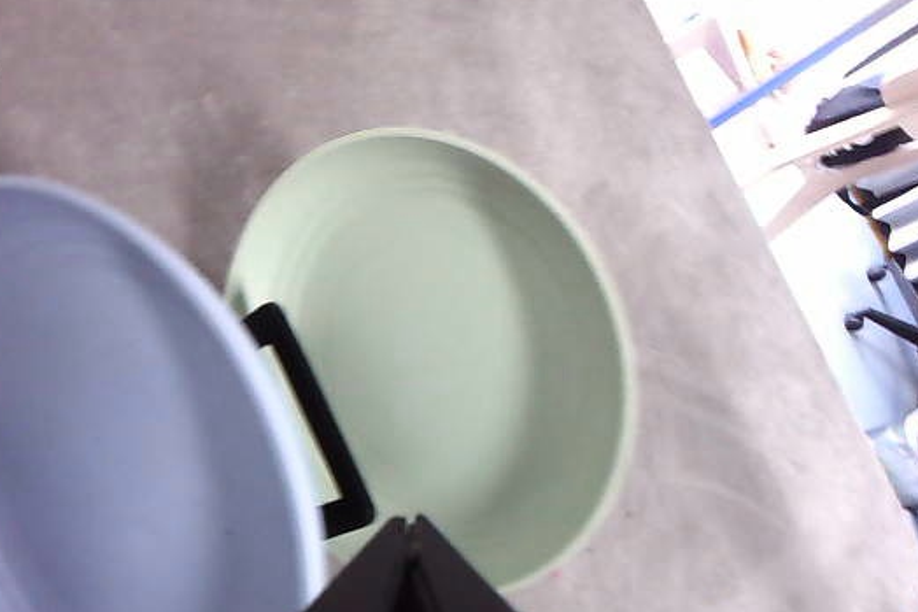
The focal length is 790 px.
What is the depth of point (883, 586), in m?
0.720
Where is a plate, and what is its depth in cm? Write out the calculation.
Pixel: (442, 291)
Edge pixels: (323, 146), (590, 532)
Span in pixels = √((590 - 323)² + (532 - 146)²) = 469 px
True span ≈ 18.5 cm
Depth = focal length · true span / span in pixels = 790 · 18.5 / 469 = 31.2 cm
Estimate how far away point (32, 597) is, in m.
0.285
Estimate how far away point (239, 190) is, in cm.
45.4
